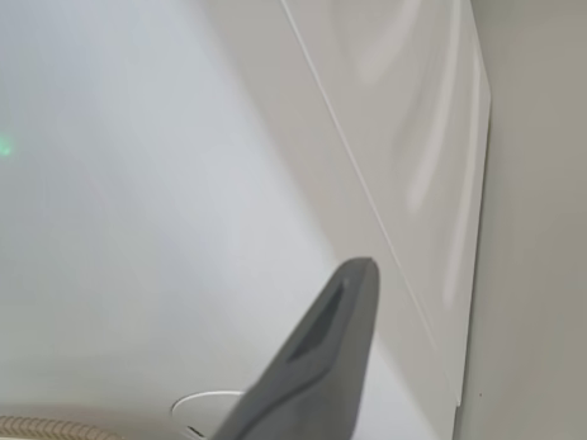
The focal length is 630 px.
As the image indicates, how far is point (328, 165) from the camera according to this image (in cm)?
26.3

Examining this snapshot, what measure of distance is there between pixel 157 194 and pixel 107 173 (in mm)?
19

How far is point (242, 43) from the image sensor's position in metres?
0.21

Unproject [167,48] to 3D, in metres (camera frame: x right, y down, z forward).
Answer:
(-0.037, -0.051, 0.200)

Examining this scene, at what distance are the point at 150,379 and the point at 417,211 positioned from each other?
6.74 inches

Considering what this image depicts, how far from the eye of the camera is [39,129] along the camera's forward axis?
9.61 inches

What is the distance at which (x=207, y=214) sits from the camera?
0.26 m

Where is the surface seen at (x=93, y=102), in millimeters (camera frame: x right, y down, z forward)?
(-64, -39, 226)

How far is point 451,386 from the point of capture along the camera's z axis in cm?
40.4

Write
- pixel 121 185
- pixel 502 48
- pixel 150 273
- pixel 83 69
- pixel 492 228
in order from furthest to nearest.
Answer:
1. pixel 502 48
2. pixel 492 228
3. pixel 150 273
4. pixel 121 185
5. pixel 83 69

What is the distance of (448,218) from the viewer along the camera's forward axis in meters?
0.42

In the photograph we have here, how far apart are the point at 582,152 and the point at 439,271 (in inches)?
9.56

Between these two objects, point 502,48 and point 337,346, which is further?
point 502,48

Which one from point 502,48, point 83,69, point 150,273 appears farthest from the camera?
point 502,48

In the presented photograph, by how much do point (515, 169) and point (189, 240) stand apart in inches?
15.04

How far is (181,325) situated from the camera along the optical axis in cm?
32.3

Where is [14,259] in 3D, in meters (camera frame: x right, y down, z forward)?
(-0.117, 0.016, 0.313)

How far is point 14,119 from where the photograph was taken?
24.4 centimetres

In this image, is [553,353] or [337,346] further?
[553,353]

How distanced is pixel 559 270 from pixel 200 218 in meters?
0.32

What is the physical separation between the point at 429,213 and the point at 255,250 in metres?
0.16

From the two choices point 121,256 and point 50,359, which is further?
point 50,359

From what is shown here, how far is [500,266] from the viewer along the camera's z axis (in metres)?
0.49
